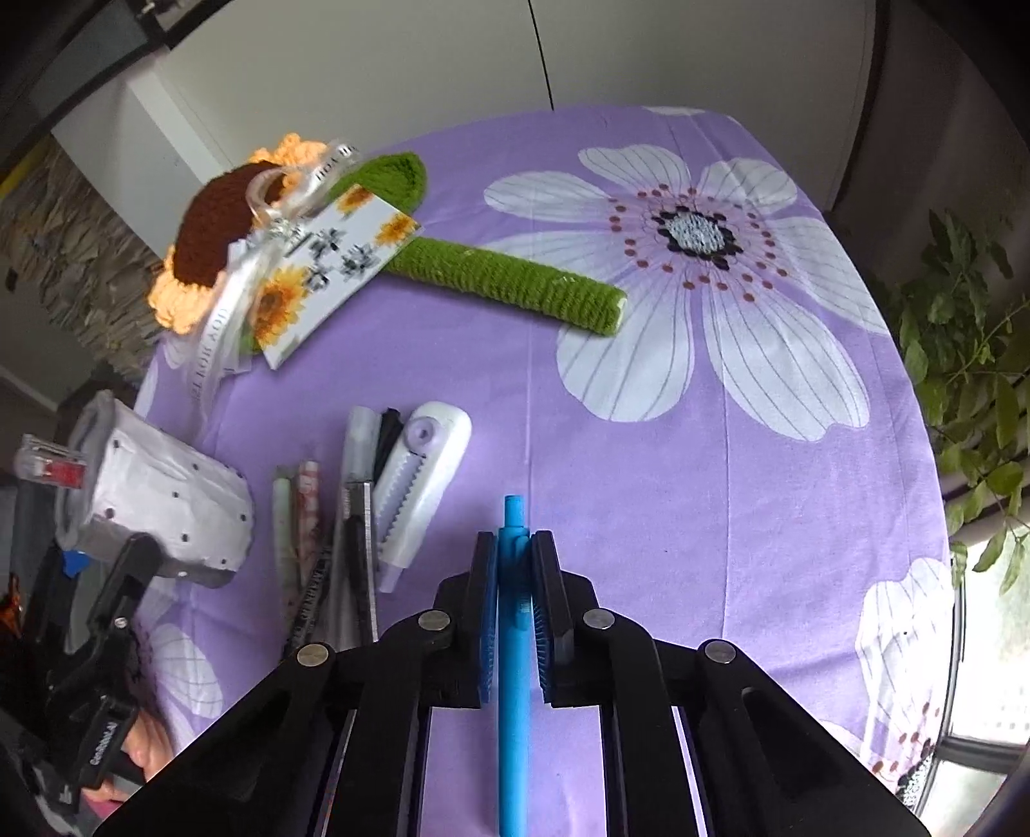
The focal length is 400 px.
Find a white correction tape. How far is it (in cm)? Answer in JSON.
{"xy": [419, 477], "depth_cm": 14.5}
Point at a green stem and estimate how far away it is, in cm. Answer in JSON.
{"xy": [509, 284], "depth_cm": 16.8}
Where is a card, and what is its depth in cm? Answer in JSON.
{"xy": [329, 271], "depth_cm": 18.8}
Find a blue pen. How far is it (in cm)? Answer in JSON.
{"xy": [515, 651], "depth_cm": 11.1}
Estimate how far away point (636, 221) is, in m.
0.192
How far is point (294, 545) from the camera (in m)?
0.157
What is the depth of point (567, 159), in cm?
23.2
